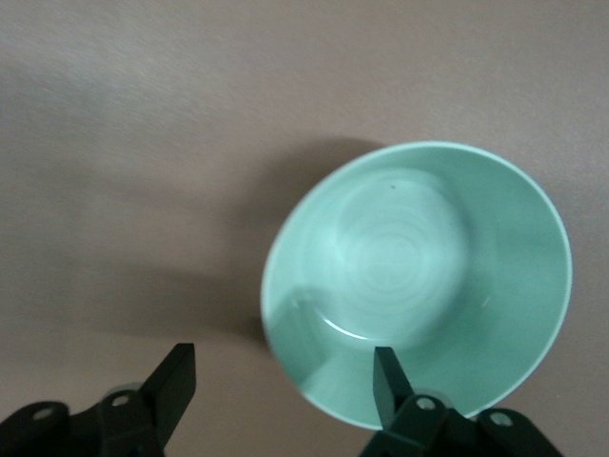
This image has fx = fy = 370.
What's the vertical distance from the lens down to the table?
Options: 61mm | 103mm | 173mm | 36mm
173mm
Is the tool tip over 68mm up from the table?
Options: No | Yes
No
